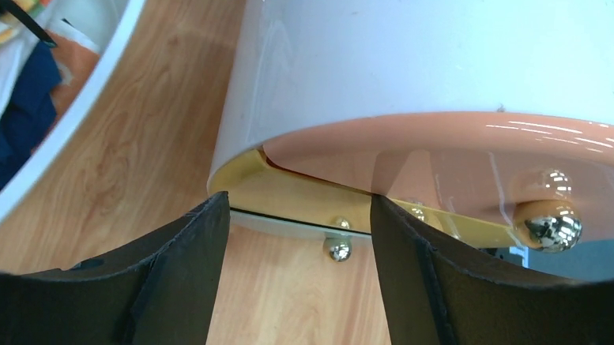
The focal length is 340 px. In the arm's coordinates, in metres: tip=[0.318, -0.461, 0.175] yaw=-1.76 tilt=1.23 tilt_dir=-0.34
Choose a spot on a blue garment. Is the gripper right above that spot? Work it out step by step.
Blue garment: pixel (27, 119)
Where the gripper would land: (299, 198)
Offset right in the picture ≈ -0.136 m
Offset up in the picture ≈ 0.054 m
Picture right, in the arm's axes = (cos(yaw), sin(yaw)) = (cos(-1.76), sin(-1.76)) = (-0.188, -0.982)
Picture up, in the arm's axes = (-sin(yaw), cos(yaw)) = (0.982, -0.188)
Move = offset right × picture right + offset up × picture up = -0.136 × (-0.188, -0.982) + 0.054 × (0.982, -0.188) = (0.079, 0.123) m
New position = tip + move = (0.318, -0.461) + (0.079, 0.123) = (0.397, -0.338) m
Distance to move = √(0.079² + 0.123²) = 0.146 m
Lined up (within 0.02 m)? 0.146 ≥ 0.02, so no
